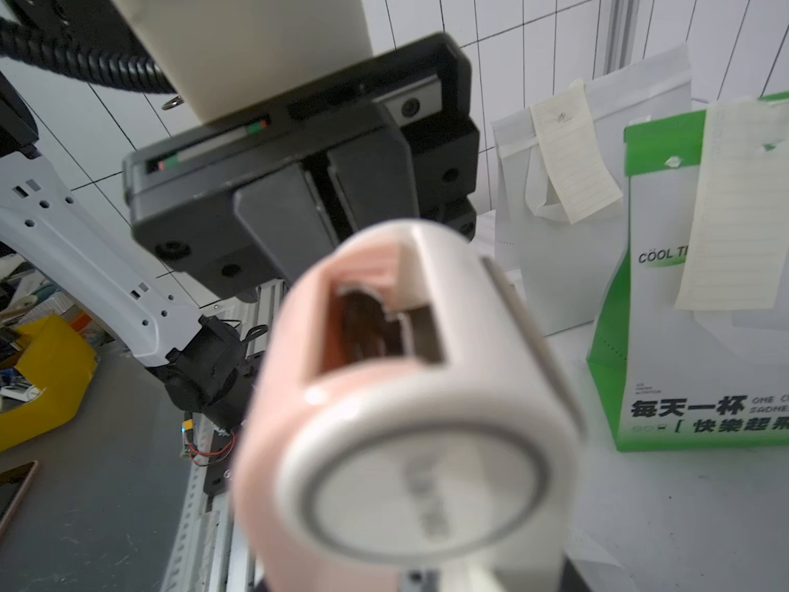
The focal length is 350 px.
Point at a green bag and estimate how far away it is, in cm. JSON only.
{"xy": [741, 387], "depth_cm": 28.2}
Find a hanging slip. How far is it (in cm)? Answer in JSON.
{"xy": [573, 161], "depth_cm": 39.1}
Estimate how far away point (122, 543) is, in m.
0.39
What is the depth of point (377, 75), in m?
0.10
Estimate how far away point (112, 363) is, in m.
0.63
